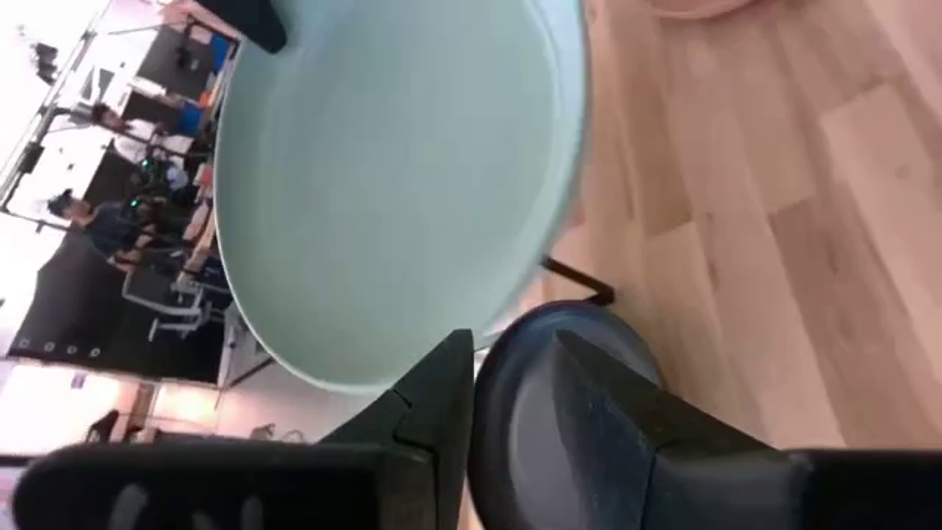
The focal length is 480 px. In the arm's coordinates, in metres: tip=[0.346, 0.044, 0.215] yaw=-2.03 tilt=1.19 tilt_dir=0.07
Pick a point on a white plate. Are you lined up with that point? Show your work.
White plate: pixel (401, 134)
Going straight down, the gripper lands at: (866, 467)
Error right in the picture ≈ -0.060 m
Error up in the picture ≈ 0.123 m
Picture right, in the arm's axes = (cos(yaw), sin(yaw)) = (cos(-2.03), sin(-2.03)) = (-0.443, -0.896)
Picture up, in the arm's axes = (-sin(yaw), cos(yaw)) = (0.896, -0.443)
Move = error right × picture right + error up × picture up = -0.060 × (-0.443, -0.896) + 0.123 × (0.896, -0.443) = (0.137, -0.001) m
Target = tip + move = (0.346, 0.044) + (0.137, -0.001) = (0.483, 0.043) m
Distance to move = √(0.137² + (-0.001)²) = 0.137 m
Lined up (within 0.02 m)? 0.137 ≥ 0.02, so no
